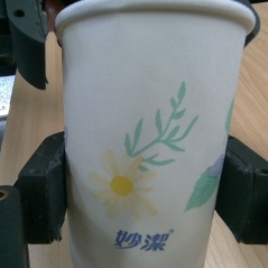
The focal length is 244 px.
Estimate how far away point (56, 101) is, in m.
0.32
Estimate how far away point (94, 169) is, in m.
0.07
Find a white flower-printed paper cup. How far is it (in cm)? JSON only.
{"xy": [148, 139], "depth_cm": 6.6}
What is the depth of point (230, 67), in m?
0.07
